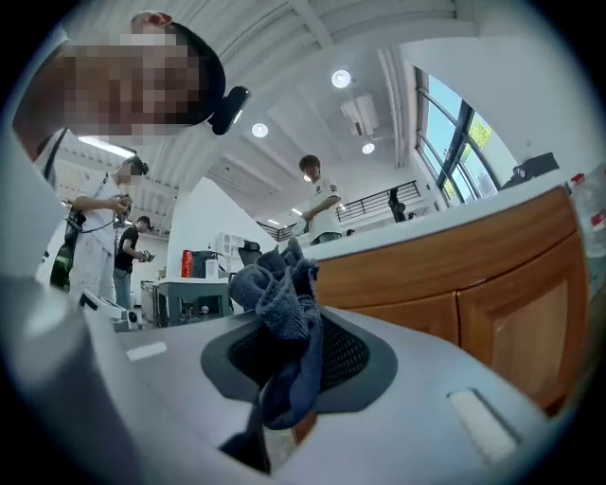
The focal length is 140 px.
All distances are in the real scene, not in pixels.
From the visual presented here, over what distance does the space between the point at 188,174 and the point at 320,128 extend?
16.883ft

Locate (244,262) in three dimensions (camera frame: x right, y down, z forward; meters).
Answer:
(-0.887, 0.376, 2.026)

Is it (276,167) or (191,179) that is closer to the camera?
(191,179)

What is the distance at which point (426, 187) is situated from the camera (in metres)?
4.305

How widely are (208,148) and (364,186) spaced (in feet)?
21.459

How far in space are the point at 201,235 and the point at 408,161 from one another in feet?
27.292

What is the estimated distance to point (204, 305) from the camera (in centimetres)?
186.6

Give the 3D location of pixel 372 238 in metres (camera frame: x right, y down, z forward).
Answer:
(0.094, 0.001, 0.185)

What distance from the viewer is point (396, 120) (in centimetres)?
349.1

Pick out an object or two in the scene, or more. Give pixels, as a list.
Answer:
- blue cloth [285,308]

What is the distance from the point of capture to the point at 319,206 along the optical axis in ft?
4.407

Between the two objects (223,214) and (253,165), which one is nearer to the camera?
(223,214)

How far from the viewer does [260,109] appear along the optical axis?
53.72 inches

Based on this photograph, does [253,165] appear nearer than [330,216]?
No

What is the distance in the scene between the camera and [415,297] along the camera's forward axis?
0.458ft

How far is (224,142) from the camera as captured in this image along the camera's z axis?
5.593 ft

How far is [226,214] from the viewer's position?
4.275m

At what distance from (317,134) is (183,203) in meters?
5.568
